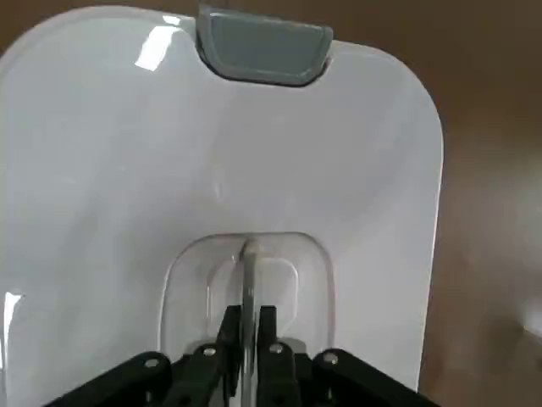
3D dist pixel (455,309) to the grey clip at pixel (263,47) (m) = 0.417
3D dist pixel (221,387) to pixel (122,121) (m) = 0.114
3D dist pixel (421,167) to pixel (227,368) (m) = 0.154
3D dist pixel (2,220) to pixel (4,221) (m) = 0.001
estimated depth of pixel (221,387) (m) = 0.105
the grey clip at pixel (263,47) camera range (m) = 0.153
how much farther pixel (455,309) is than pixel (122,121) (m) = 0.278
farther one between pixel (421,167) and pixel (4,221) = pixel (421,167)
